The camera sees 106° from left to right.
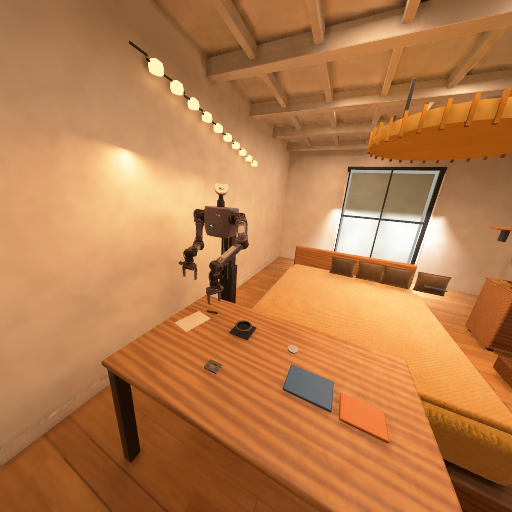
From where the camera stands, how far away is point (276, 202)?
4756 mm

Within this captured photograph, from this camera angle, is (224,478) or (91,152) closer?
(224,478)

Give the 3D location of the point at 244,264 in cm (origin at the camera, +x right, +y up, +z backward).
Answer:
(-22.4, -16.6, -374.7)

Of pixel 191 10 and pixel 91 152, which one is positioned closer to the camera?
pixel 91 152

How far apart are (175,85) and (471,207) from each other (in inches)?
214.90

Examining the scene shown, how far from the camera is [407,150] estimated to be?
1.98 meters

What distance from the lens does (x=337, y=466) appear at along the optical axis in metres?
0.66

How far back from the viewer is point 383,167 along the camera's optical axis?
4.19 metres

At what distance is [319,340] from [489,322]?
285.0 cm

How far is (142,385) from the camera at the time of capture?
88.1 cm

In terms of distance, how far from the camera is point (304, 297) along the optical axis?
2220 millimetres

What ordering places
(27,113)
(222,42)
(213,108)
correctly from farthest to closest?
(213,108)
(222,42)
(27,113)

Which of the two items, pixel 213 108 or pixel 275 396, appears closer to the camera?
pixel 275 396

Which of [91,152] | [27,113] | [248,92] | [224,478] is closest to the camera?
[27,113]

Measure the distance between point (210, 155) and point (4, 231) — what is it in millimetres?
1865

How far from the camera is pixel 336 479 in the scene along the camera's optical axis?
627 millimetres

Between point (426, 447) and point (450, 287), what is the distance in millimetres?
5085

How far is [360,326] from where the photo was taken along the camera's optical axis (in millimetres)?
1765

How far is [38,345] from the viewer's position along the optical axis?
3.991 feet

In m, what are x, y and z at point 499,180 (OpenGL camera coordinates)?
(4.545, 1.409, -3.583)

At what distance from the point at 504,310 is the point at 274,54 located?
3.75 m

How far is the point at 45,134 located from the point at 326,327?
7.645ft

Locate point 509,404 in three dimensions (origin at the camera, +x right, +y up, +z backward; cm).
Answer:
(232.4, -136.1, -176.0)
